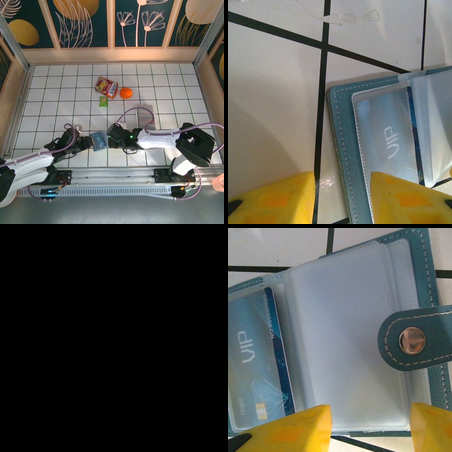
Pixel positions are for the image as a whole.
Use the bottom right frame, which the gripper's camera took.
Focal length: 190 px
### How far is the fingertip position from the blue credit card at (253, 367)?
about 81 mm

